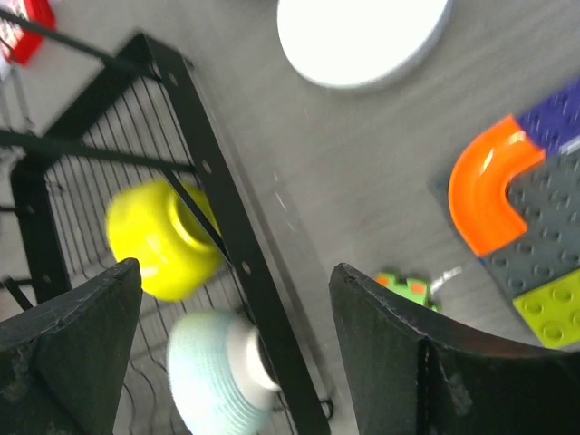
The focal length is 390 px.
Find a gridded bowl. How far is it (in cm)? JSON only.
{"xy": [224, 389], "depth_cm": 27.6}
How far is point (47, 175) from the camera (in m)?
0.55
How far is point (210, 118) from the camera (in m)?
0.41
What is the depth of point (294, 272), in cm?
35.5
